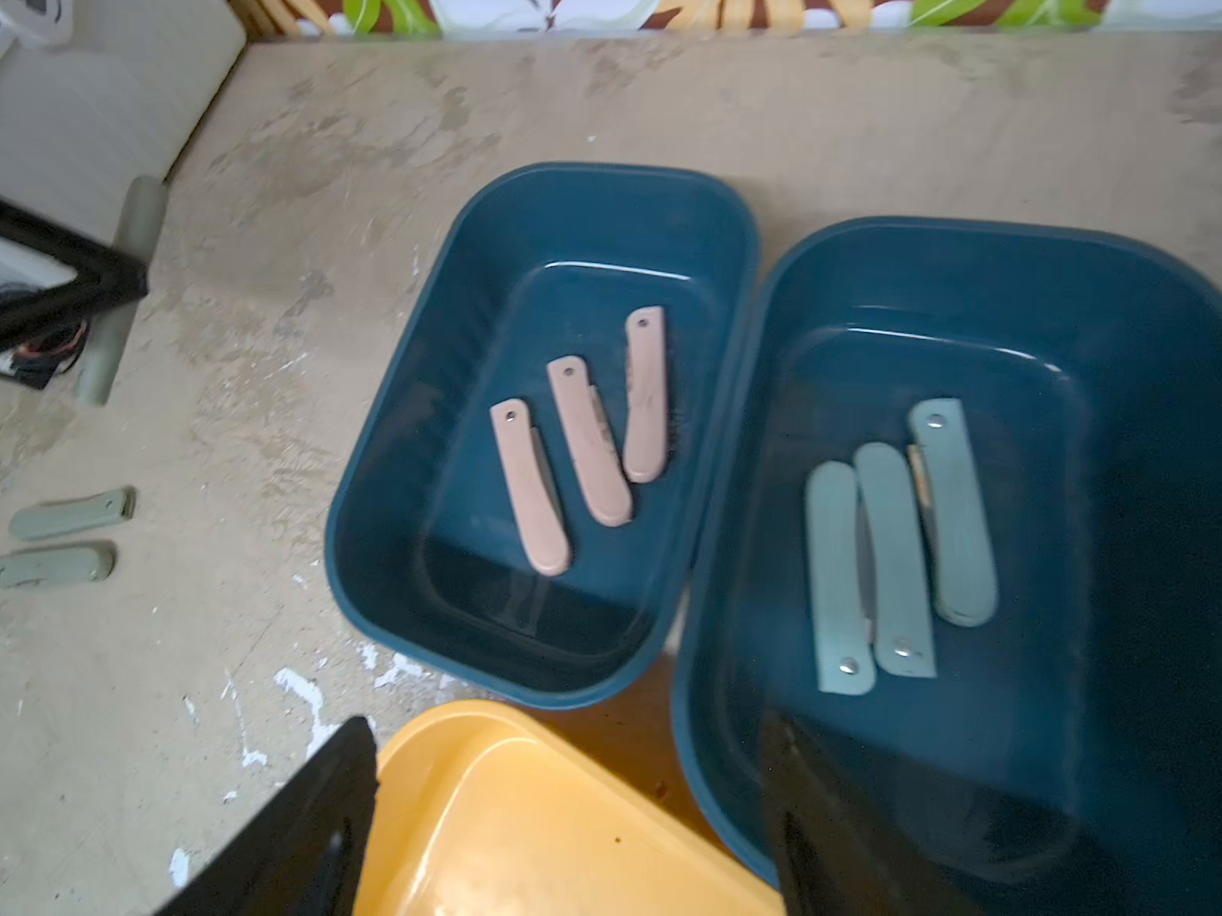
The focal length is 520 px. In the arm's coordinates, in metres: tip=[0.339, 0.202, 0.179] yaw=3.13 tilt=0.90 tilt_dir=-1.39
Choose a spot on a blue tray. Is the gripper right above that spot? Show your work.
Blue tray: at (1079, 769)
Where the gripper would land: (647, 718)
Offset right in the picture ≈ 0.161 m
Offset up in the picture ≈ -0.014 m
Picture right, in the arm's axes = (cos(yaw), sin(yaw)) = (cos(3.13), sin(3.13)) = (-1.000, 0.012)
Picture up, in the arm's axes = (-sin(yaw), cos(yaw)) = (-0.012, -1.000)
Move = offset right × picture right + offset up × picture up = 0.161 × (-1.000, 0.012) + (-0.014) × (-0.012, -1.000) = (-0.161, 0.016) m
New position = tip + move = (0.339, 0.202) + (-0.161, 0.016) = (0.178, 0.218) m
Distance to move = √((-0.161)² + 0.016²) = 0.162 m
Lined up (within 0.02 m)? 0.162 ≥ 0.02, so no
